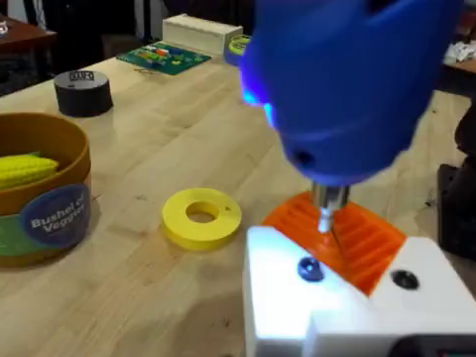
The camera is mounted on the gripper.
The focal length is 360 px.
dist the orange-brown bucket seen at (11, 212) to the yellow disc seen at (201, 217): 7.6 inches
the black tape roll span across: 3.2 inches
